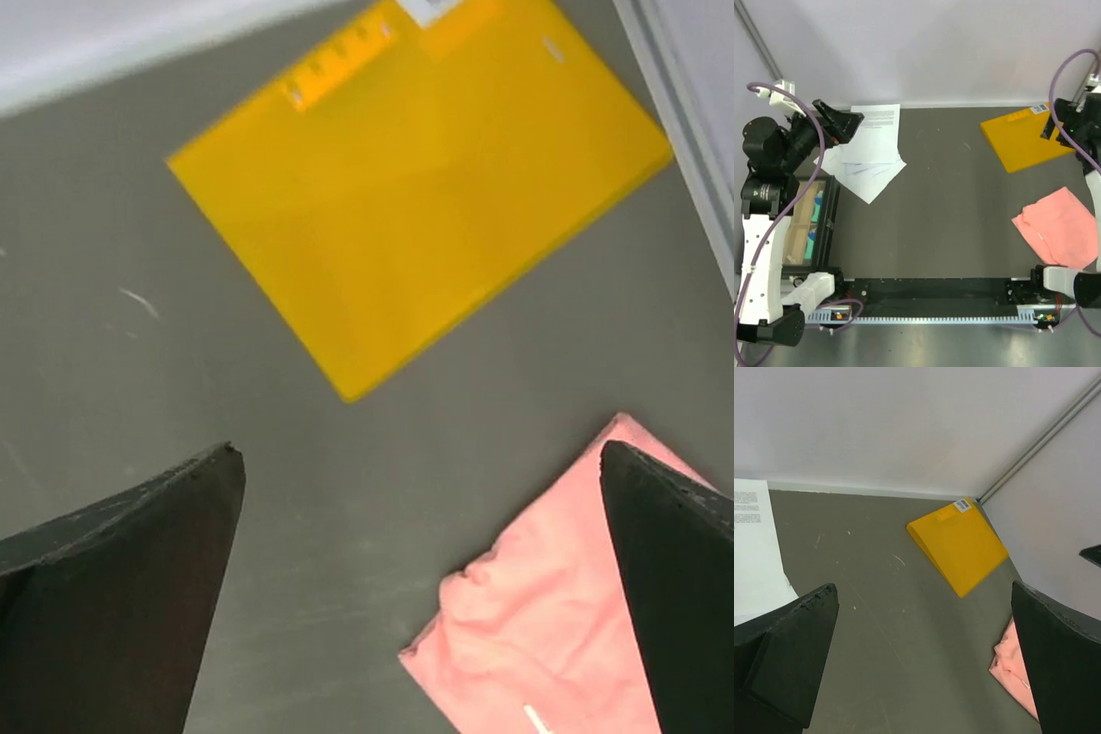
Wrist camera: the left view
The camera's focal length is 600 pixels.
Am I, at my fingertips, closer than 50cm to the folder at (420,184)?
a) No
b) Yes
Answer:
b
